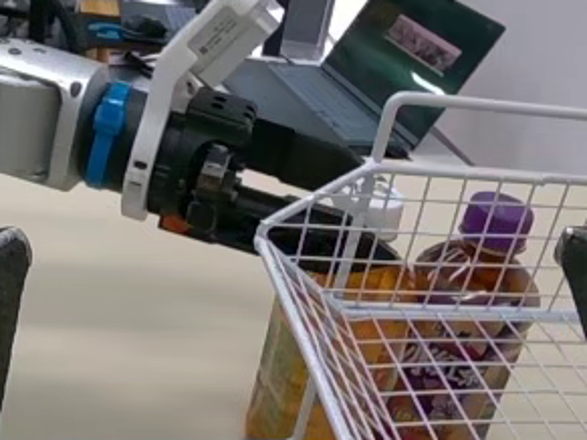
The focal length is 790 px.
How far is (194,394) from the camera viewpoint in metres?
0.434

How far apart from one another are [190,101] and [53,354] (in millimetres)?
185

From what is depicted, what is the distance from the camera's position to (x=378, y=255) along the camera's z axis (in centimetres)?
34.0

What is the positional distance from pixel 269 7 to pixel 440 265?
0.458ft

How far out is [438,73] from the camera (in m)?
1.209

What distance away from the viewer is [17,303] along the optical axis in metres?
0.098

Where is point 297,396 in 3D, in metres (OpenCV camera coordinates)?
(0.001, 0.080, 0.365)

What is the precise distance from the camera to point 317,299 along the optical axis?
263mm

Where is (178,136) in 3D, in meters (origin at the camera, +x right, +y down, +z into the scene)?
(-0.049, -0.035, 0.329)

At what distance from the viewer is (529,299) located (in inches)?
14.81

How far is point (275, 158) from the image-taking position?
35.4cm

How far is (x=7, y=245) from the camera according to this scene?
94 millimetres

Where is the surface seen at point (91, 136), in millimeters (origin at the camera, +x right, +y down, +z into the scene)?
(-88, -36, 337)

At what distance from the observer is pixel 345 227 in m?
0.273

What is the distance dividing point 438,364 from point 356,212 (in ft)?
0.361
